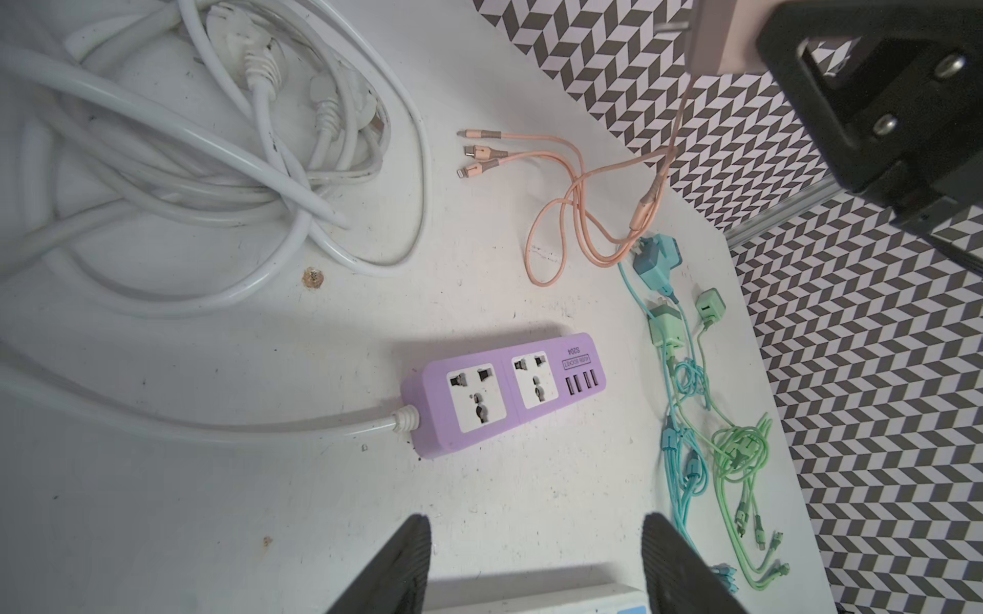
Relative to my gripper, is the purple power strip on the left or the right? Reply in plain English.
To bring the tool in line with the purple power strip, nudge it left.
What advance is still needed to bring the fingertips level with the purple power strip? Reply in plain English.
The purple power strip lies ahead of the gripper tips, along the gripper axis, by 4.8 in.
